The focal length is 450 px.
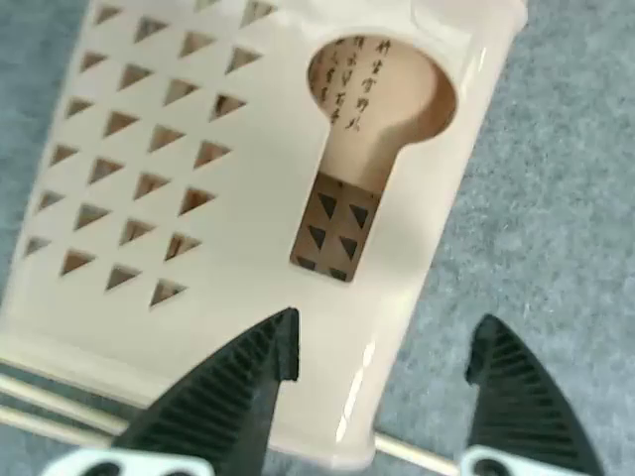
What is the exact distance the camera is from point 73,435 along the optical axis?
218 mm

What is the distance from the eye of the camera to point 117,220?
0.588ft

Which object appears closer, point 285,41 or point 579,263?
point 285,41

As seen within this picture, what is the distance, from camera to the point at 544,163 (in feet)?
0.69

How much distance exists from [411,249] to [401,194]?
0.85 inches

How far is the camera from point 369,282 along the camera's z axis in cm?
17.3

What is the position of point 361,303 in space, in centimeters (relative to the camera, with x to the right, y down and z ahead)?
(1.3, 2.6, 17.4)

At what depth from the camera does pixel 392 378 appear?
0.21 metres

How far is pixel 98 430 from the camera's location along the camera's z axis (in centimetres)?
21.8

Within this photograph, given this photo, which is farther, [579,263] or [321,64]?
[579,263]

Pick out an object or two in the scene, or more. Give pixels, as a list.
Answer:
- paper cup (382, 99)

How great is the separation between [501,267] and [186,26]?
17.2 centimetres

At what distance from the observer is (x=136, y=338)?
7.08 inches

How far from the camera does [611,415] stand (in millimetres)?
211

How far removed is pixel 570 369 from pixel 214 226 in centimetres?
17.5

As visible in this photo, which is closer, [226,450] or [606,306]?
[226,450]

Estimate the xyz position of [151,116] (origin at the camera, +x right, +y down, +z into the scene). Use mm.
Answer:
(-70, -48, 178)

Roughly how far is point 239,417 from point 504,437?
5.1cm
